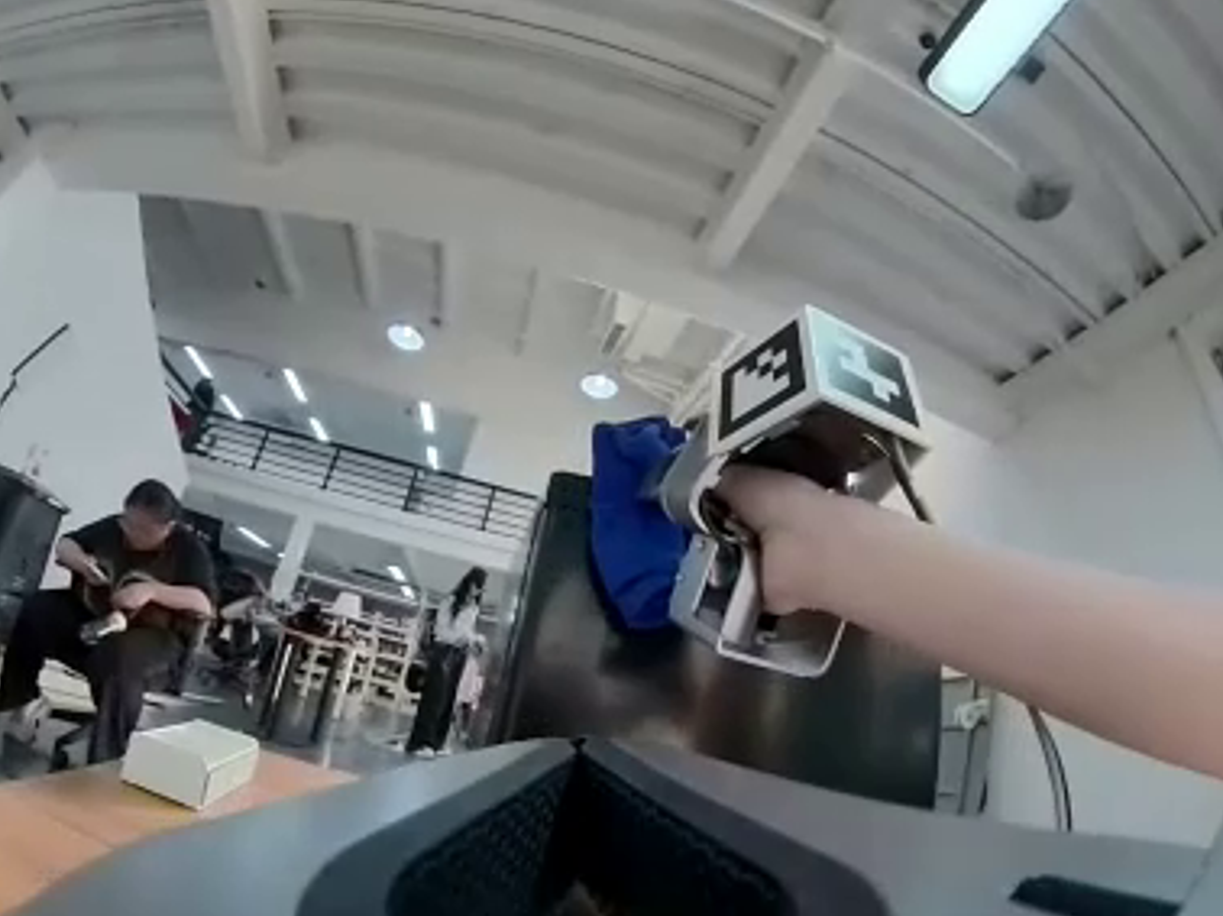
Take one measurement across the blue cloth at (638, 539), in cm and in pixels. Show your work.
Actual size ~ 14.8 cm
Opposite edges: (635, 422), (642, 629)
Apparent size = sqrt((642 - 635)**2 + (629 - 422)**2) = 207 px
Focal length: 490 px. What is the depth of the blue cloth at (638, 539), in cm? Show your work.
Depth = focal length * actual size / apparent size = 490 * 14.8 / 207 = 35.0 cm
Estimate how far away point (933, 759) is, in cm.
36.5
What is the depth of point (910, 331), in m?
2.10
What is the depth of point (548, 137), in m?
1.59
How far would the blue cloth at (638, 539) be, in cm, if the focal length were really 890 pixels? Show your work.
Depth = focal length * actual size / apparent size = 890 * 14.8 / 207 = 63.6 cm
